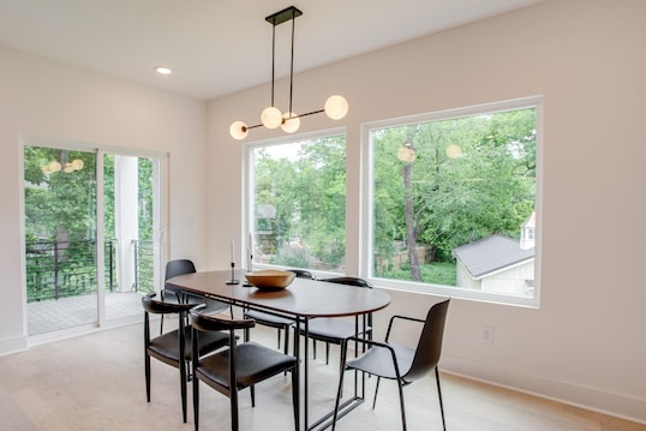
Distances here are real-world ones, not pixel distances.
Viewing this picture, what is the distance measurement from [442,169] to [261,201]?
233 cm

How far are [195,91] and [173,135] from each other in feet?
1.98

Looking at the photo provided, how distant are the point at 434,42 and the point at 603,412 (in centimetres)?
296

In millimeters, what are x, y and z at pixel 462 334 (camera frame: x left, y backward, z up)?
(-1127, -3051, -960)

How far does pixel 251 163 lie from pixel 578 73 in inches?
136

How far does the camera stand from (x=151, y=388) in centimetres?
279

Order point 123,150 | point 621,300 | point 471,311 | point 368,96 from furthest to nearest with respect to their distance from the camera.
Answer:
point 123,150 → point 368,96 → point 471,311 → point 621,300

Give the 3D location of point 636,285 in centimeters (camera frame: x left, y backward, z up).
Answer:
(-197, -239, -44)

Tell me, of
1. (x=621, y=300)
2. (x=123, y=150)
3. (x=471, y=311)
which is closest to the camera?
(x=621, y=300)

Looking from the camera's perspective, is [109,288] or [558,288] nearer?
[558,288]

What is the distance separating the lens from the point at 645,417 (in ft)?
7.74

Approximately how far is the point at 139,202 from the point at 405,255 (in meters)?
3.27

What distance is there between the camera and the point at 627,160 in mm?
2420

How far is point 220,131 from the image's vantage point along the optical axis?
4.95m

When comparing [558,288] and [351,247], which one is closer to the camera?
[558,288]

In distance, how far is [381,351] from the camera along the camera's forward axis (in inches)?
92.1

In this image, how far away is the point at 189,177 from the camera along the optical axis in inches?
194

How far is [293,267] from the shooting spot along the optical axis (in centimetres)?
443

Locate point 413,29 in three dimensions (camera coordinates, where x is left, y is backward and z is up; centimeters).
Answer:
(-74, -310, 151)

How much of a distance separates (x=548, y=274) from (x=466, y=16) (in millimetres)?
2003

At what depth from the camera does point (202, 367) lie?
217 cm

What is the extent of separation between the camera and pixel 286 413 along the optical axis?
2475mm
